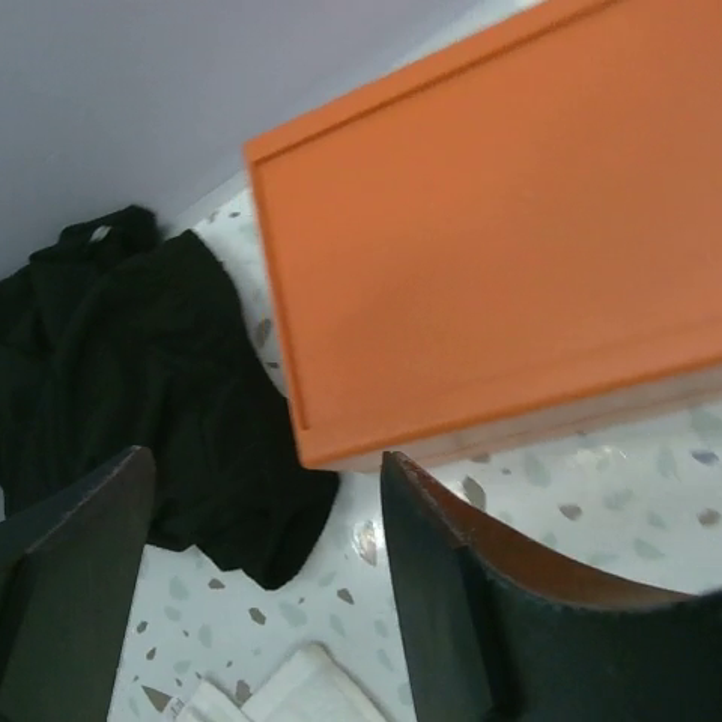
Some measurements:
> How far do I shift left or right to line up with the orange box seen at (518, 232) (cm)? Roughly is fine.
Right 9 centimeters.
> How far must the jaws travel forward to reach the level of the orange box (cm)? Roughly is fine.
Around 11 centimeters.
